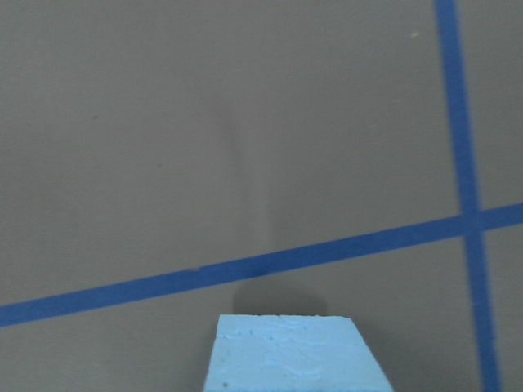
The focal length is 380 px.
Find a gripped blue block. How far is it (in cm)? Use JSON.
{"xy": [289, 354], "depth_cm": 14.1}
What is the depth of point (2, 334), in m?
0.18
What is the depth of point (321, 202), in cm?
18.5
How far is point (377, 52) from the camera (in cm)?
18.4
